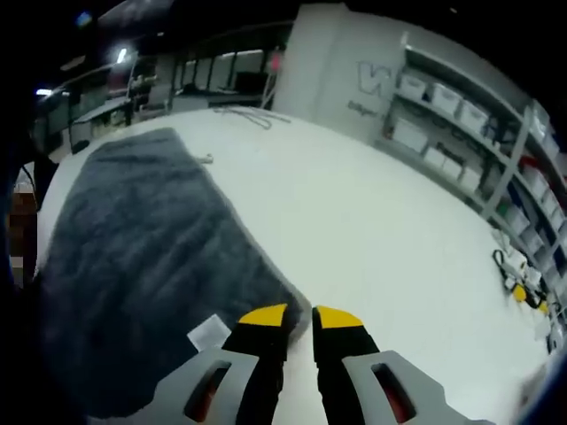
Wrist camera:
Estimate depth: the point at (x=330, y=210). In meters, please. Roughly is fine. Estimated at 0.30 meters.
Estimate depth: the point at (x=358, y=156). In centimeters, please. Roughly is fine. That's 60 centimeters.
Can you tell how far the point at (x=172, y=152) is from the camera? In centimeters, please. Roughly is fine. Approximately 34 centimeters.
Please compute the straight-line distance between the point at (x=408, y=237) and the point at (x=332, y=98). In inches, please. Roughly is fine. My estimate is 103 inches.
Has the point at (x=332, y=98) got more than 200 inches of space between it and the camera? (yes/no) No.
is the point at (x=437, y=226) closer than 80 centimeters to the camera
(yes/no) Yes.
